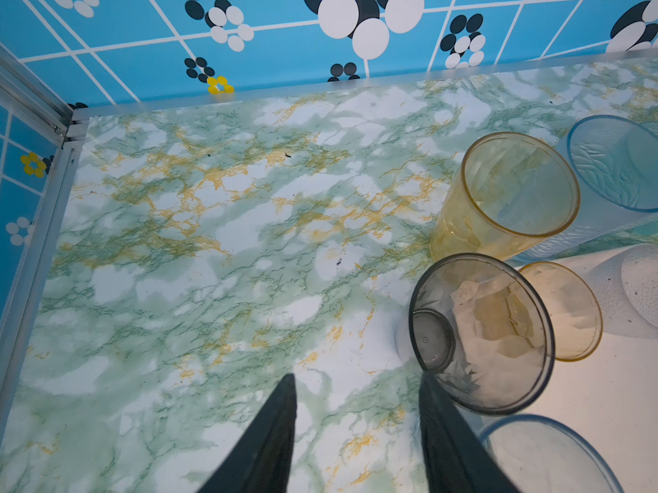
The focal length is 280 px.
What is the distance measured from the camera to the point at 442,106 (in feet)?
1.258

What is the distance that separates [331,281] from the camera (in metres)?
0.313

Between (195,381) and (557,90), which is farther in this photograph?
(557,90)

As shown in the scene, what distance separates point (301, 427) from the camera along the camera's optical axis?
0.888ft

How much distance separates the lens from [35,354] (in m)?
0.312

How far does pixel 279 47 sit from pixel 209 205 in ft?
0.767

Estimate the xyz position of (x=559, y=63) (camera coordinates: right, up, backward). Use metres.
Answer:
(0.384, 0.286, -0.406)

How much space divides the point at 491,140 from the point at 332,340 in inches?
8.88

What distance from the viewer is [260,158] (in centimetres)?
37.3

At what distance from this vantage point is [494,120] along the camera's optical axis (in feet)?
1.212

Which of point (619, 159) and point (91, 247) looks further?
point (91, 247)

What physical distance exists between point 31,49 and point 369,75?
444 mm

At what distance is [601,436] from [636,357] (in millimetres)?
86

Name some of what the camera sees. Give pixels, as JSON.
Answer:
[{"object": "grey glass", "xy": [482, 333]}]

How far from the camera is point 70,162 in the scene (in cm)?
41.3

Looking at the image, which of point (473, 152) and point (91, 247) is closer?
point (473, 152)

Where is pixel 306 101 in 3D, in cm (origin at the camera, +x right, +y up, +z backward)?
(-3.1, 20.2, -40.2)

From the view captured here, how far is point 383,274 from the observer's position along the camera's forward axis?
0.311m
